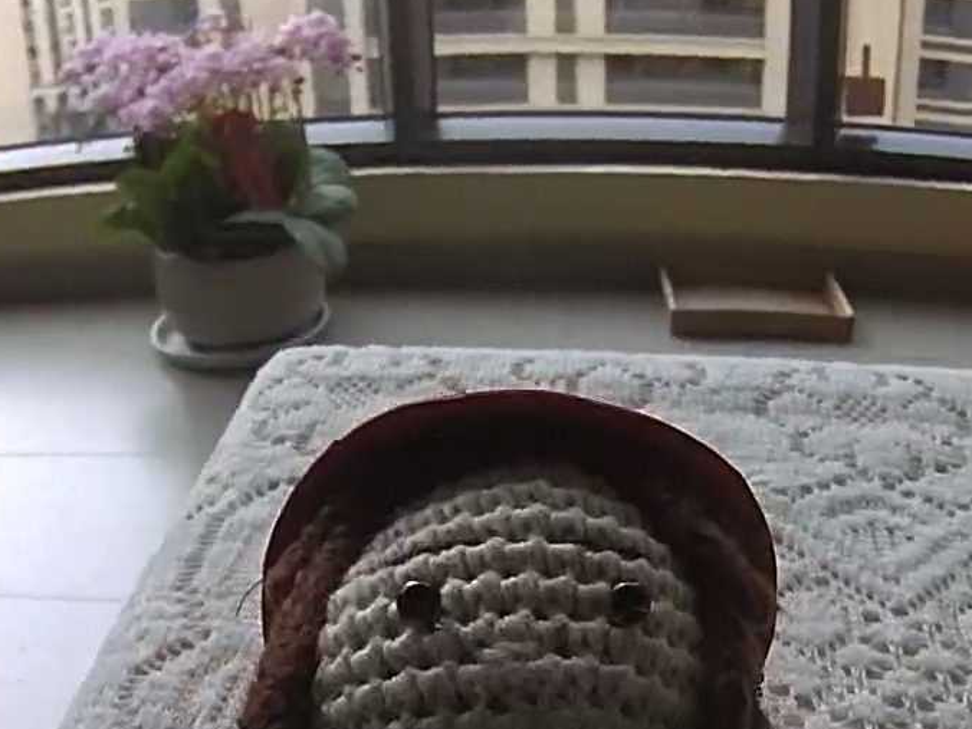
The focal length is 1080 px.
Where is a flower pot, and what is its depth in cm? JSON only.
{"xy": [262, 296], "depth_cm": 150.2}
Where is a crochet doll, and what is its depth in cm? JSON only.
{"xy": [502, 719], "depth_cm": 11.9}
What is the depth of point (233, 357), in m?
1.538
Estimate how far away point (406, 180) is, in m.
1.717
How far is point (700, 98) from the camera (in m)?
1.694
